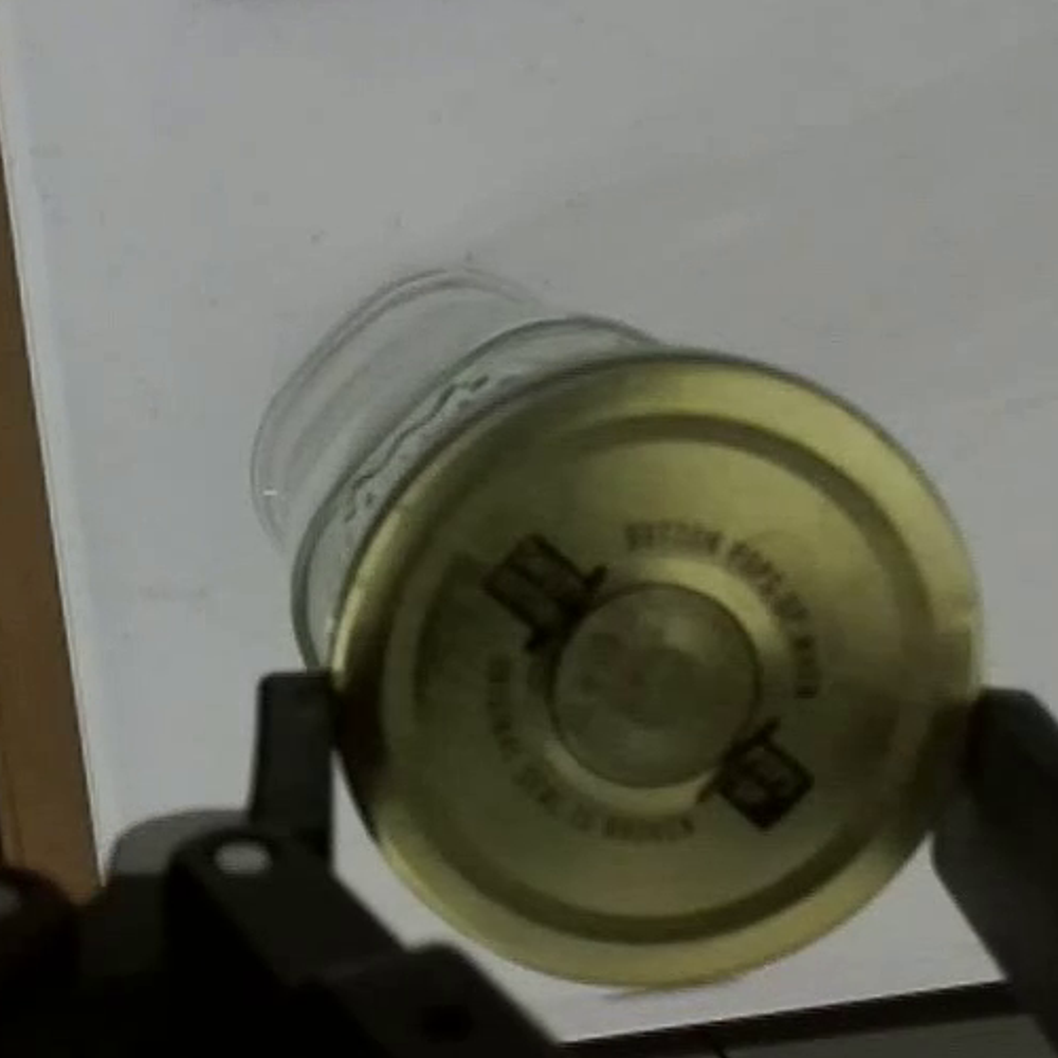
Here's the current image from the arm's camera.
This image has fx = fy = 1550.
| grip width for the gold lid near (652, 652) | 6.4 centimetres |
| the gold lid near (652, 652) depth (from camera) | 15.6 centimetres |
